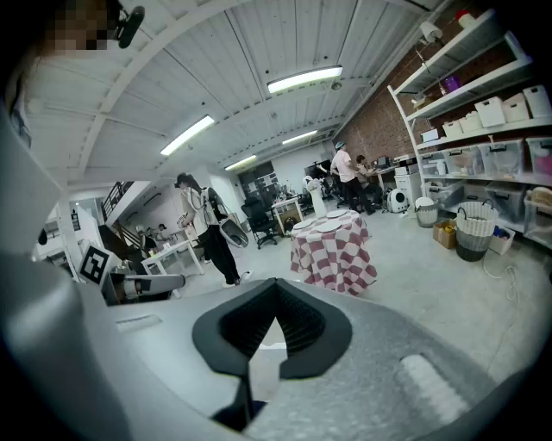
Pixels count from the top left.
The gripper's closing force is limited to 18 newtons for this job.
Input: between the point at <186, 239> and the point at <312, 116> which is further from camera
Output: point at <186, 239>
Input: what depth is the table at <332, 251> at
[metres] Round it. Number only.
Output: 0.7
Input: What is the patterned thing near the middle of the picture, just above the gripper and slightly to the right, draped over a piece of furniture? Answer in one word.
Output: Tablecloth
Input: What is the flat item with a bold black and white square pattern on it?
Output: A printed square marker
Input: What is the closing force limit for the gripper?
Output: The closing force limit is 18 newtons.
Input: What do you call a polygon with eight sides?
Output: An octagon
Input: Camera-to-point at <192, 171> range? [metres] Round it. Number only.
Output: 3.8
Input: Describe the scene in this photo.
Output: This is a wide fisheye view of a bright indoor workspace with a pale floor, a white ceiling and strip lights. Several people are standing or working around the room, among desks and chairs. Storage shelves line the right side by a brick wall.
